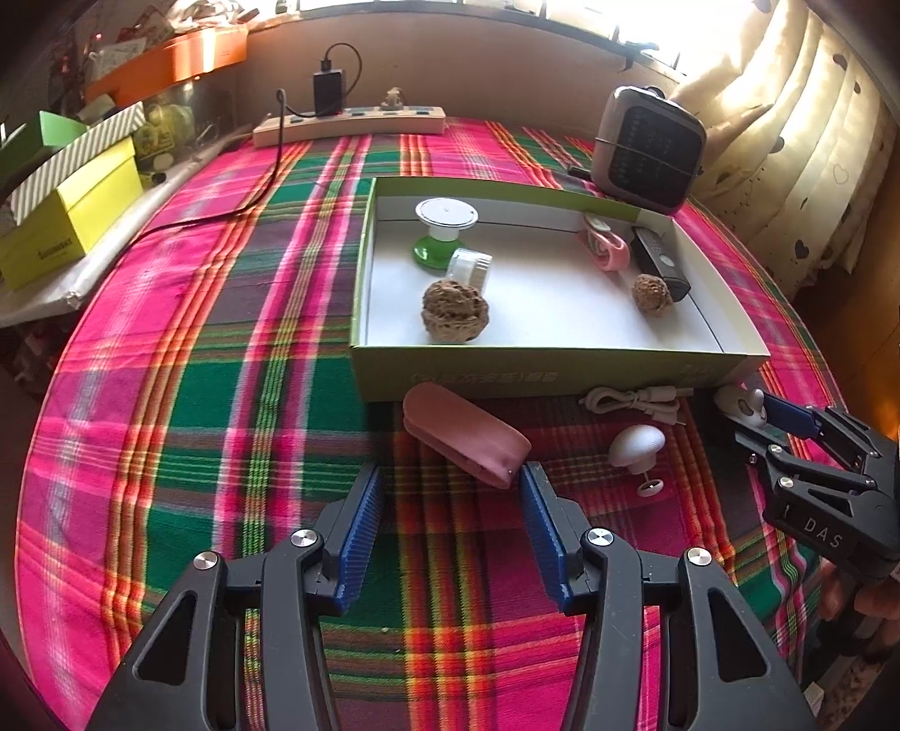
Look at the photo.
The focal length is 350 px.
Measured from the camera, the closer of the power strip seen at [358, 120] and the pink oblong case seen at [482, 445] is the pink oblong case.
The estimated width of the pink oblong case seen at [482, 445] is 2.1 cm.
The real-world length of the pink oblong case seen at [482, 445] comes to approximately 4.7 cm.
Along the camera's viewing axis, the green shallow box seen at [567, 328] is 17.8 cm out.
